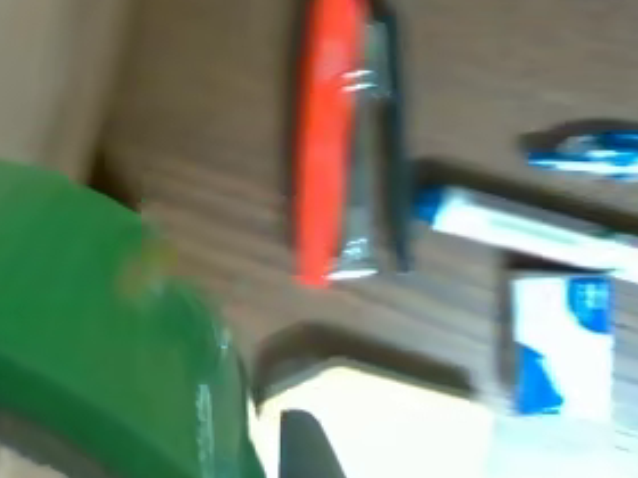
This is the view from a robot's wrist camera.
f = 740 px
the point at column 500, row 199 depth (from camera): 273 millimeters.
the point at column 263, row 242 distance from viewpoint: 280 millimeters.
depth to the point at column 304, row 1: 258 millimeters.
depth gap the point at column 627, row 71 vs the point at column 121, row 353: 198 millimeters.
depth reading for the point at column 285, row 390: 284 millimeters.
